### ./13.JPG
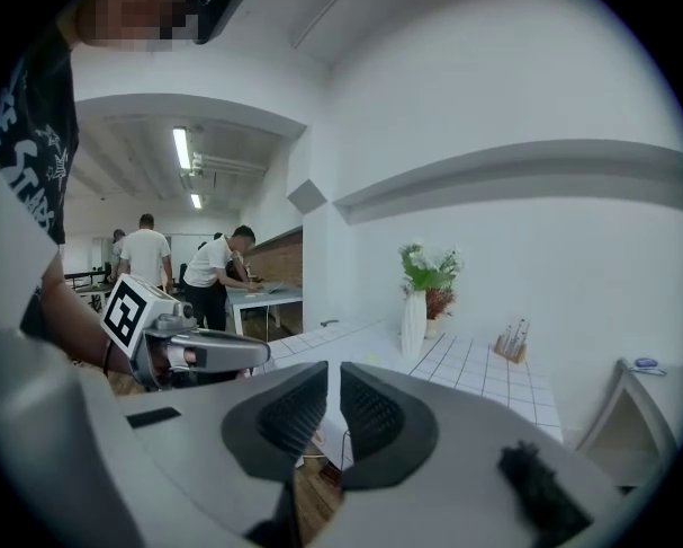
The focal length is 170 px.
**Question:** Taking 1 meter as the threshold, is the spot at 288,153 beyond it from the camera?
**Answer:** yes

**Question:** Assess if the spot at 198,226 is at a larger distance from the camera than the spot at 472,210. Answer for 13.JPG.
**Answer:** yes

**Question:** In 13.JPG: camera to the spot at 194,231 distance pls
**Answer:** 4.09 meters

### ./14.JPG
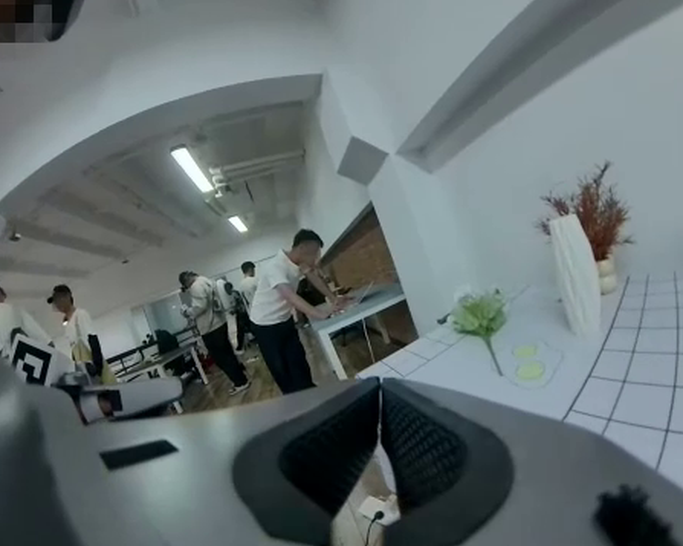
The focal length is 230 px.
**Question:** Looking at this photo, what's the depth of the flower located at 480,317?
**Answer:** 0.44 meters

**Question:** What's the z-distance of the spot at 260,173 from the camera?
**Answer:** 3.23 meters

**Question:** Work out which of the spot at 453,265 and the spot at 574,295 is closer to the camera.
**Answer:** the spot at 574,295

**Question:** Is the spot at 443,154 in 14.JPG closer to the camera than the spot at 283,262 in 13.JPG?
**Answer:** yes

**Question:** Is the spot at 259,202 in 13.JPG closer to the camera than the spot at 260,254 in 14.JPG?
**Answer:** yes

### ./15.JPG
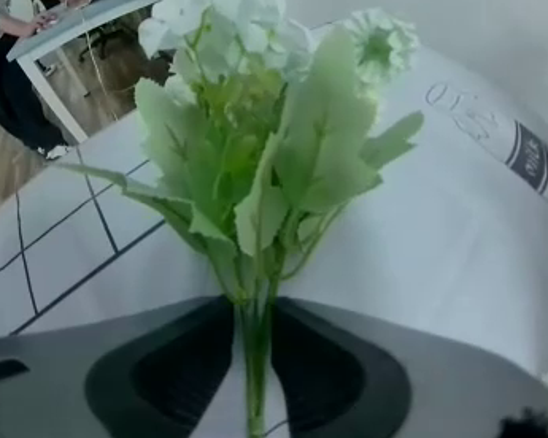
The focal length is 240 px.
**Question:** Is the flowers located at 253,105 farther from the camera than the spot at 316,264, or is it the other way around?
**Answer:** the spot at 316,264

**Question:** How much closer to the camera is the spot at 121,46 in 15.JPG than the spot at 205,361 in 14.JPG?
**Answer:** 2.46 meters

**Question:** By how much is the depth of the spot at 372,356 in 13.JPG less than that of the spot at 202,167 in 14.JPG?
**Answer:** 2.22 meters

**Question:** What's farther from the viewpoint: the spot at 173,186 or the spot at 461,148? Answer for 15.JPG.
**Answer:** the spot at 461,148

